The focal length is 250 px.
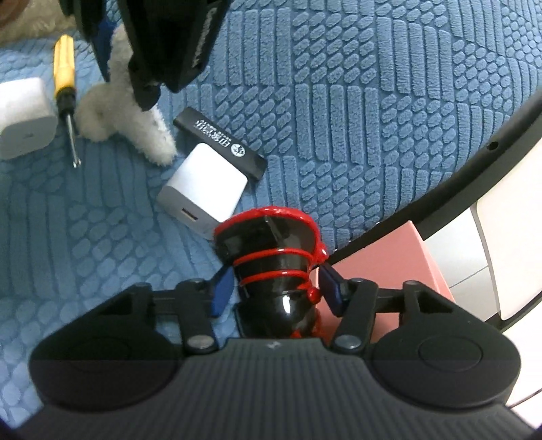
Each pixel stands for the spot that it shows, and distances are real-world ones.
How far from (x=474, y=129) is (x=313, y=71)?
0.15 metres

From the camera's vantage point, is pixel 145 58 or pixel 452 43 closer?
pixel 145 58

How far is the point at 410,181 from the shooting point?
0.20 metres

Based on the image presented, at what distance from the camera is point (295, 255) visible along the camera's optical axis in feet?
0.39

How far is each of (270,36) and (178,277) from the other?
0.20 meters

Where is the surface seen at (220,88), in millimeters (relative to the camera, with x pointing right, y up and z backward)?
(-50, 111, -203)

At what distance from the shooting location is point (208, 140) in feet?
0.59

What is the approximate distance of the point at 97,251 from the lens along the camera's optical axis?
10.3cm

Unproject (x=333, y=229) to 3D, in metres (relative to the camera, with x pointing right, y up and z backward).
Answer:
(0.054, -0.018, -0.229)

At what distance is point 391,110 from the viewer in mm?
181

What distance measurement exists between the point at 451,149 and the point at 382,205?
0.270 ft

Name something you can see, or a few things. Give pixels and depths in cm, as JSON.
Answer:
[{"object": "pink box", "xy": [382, 267], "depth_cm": 17.1}, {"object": "white charger", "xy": [206, 184], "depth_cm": 16.4}]

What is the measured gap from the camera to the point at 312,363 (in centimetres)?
4.9

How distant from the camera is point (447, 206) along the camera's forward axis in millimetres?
186

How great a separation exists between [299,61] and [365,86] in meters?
0.06

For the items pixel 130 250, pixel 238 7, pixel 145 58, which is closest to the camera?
pixel 145 58

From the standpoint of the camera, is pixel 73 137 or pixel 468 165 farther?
pixel 468 165

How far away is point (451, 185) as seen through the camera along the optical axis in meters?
0.18
